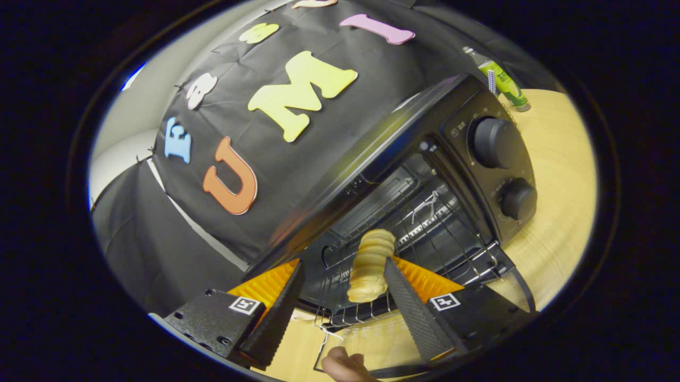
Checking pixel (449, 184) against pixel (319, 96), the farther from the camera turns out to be pixel (319, 96).
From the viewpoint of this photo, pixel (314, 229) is four inches away.
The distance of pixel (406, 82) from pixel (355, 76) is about six inches.
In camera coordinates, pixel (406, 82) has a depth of fifteen inches.
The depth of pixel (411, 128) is three inches.
